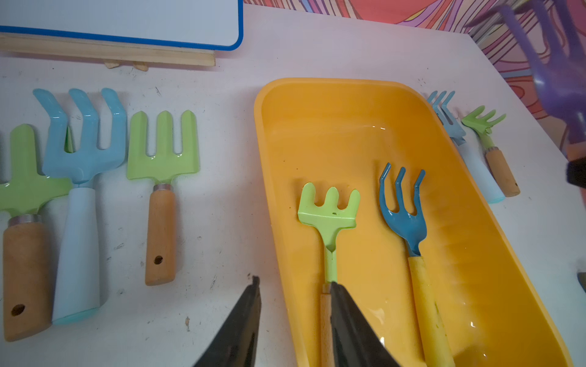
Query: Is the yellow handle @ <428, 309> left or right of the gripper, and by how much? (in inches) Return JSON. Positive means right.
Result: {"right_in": 5.8}
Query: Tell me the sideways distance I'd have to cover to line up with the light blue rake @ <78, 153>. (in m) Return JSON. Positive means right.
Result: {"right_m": -0.219}
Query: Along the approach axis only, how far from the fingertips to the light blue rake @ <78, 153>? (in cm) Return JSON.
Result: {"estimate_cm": 13.6}
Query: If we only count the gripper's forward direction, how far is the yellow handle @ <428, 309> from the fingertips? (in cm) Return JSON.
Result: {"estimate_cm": 7.8}
